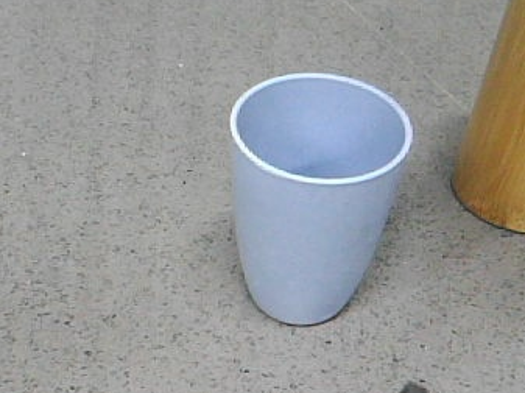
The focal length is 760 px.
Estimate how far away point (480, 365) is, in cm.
38.0
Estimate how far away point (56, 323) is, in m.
0.385
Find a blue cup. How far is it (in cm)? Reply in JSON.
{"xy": [321, 139], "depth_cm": 37.1}
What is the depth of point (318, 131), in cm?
36.9
